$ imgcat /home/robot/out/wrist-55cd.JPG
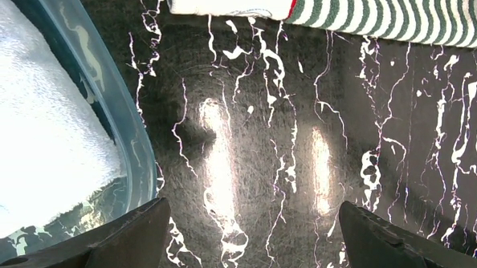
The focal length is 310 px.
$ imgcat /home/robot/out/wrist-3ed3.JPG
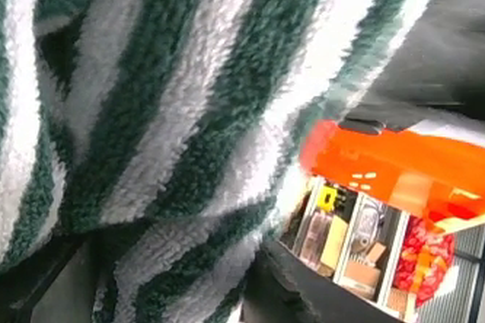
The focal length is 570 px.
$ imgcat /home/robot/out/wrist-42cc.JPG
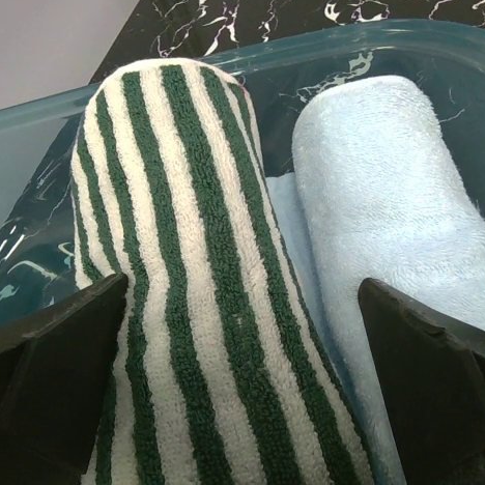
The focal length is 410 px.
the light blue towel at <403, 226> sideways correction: Right 5.9 centimeters.
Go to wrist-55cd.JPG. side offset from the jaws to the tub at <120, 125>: Left 7.4 centimeters.
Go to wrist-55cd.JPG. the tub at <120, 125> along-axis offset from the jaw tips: 4.7 centimeters.
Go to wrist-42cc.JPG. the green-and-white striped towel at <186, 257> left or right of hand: Left.
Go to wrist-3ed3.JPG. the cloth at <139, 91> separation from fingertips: 6.5 centimeters.
